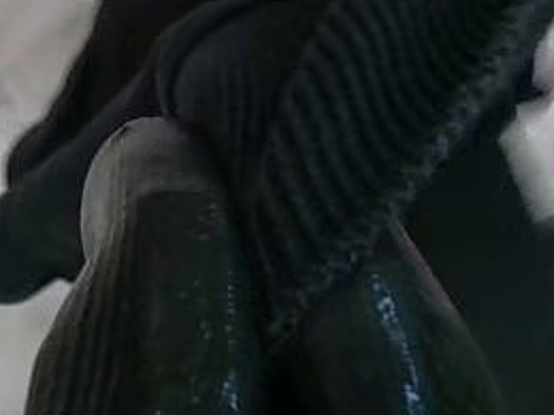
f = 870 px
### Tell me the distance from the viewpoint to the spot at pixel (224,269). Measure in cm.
about 6.4 cm

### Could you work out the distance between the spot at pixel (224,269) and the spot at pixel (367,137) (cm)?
about 1.6 cm

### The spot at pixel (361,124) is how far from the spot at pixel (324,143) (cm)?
about 0.3 cm

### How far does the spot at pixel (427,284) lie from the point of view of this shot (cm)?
about 6.6 cm

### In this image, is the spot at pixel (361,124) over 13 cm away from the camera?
no

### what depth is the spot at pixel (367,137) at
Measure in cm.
about 6.9 cm

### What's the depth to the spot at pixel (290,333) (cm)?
about 6.4 cm

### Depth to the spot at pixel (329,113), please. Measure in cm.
about 7.0 cm

